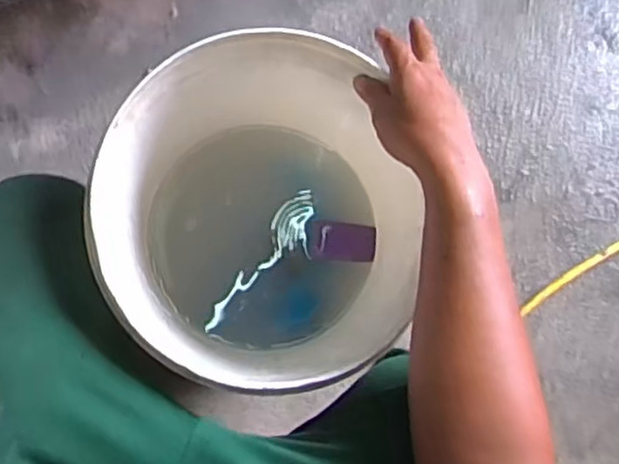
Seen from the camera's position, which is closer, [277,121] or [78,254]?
[78,254]

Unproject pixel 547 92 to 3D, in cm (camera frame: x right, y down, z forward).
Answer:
(34.7, -20.3, 99.9)

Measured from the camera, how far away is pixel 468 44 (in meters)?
0.99

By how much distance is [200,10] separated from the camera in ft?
3.17

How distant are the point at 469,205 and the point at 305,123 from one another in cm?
34.0

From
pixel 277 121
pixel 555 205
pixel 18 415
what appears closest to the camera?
pixel 18 415

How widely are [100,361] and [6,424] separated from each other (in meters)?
0.08

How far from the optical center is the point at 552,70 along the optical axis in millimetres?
1004

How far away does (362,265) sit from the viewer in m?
0.83

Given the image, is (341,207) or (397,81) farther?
(341,207)

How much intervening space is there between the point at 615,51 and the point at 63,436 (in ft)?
2.97

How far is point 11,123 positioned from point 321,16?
45.1cm

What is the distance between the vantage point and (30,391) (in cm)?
54.8

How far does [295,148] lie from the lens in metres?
0.83

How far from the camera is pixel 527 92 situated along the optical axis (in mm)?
995

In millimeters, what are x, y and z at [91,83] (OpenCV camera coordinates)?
(-300, -206, 946)

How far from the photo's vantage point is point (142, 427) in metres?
0.55

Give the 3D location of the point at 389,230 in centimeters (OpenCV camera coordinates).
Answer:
(9.2, -0.2, 79.6)

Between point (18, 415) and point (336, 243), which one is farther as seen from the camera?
point (336, 243)

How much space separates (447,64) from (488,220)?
52.2 centimetres

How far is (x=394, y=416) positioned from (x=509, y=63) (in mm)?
639

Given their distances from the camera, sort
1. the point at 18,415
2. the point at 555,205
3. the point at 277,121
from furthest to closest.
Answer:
the point at 555,205
the point at 277,121
the point at 18,415

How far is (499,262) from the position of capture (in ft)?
1.70
